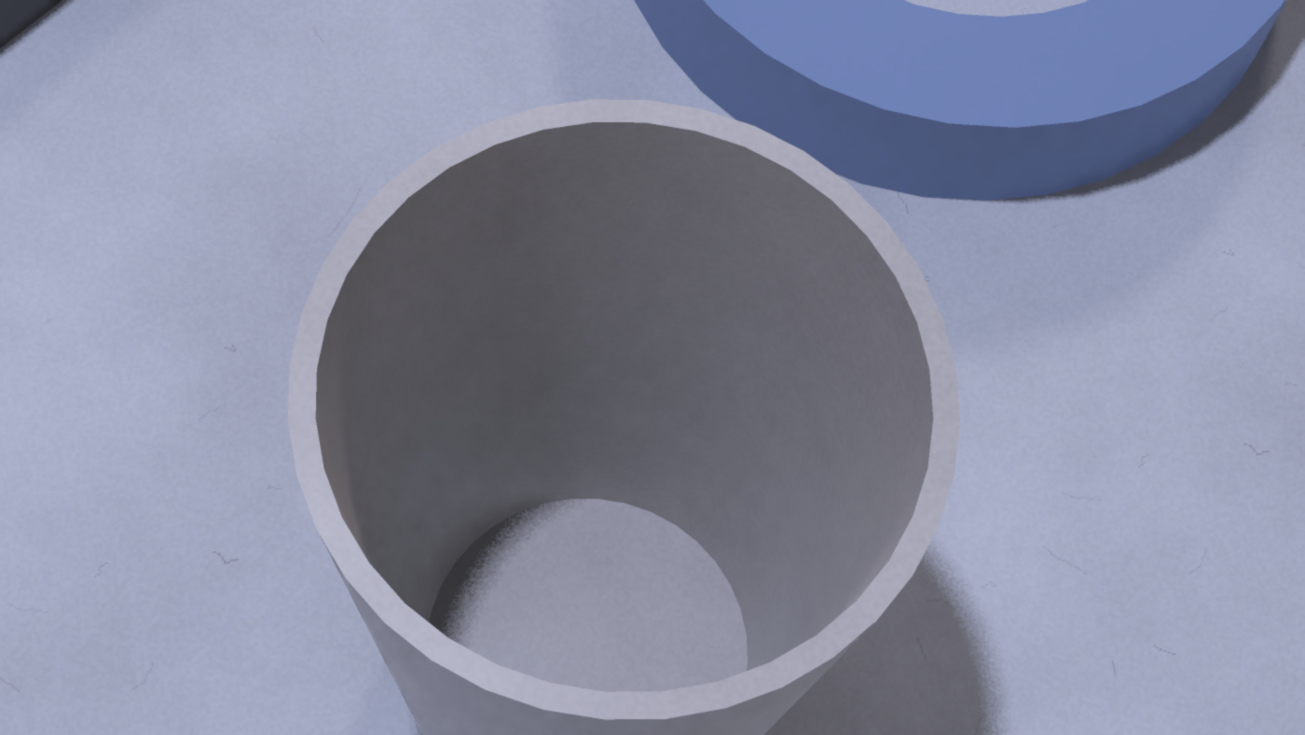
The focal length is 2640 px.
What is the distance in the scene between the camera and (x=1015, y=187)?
1.354 ft

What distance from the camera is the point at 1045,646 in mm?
387

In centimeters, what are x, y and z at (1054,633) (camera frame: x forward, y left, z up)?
(38.7, -5.9, -3.9)

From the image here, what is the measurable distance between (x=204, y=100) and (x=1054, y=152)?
5.21 inches

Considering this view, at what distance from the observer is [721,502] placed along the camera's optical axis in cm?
37.1

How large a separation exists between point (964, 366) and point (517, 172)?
116 millimetres

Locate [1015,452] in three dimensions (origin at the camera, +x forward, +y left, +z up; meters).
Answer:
(0.399, -0.055, -0.013)

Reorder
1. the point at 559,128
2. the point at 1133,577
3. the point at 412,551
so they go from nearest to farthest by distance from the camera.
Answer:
the point at 559,128, the point at 412,551, the point at 1133,577

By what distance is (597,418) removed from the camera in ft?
1.200

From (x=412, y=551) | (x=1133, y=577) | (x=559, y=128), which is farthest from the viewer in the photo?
(x=1133, y=577)

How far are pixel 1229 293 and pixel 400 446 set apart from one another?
14.5 cm

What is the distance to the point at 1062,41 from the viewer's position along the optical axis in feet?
1.313

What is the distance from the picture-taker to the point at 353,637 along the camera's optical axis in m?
0.380

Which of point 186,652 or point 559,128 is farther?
point 186,652

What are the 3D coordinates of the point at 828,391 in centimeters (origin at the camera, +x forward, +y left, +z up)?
(32.7, -2.2, -0.3)

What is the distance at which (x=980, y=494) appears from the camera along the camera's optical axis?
15.57 inches

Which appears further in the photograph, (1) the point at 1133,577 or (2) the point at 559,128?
(1) the point at 1133,577

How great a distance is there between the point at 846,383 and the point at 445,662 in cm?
7.0

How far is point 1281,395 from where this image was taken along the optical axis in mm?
406

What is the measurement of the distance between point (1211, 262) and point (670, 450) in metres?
0.100

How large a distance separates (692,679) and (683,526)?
0.023 metres

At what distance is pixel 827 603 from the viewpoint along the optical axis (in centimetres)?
32.7
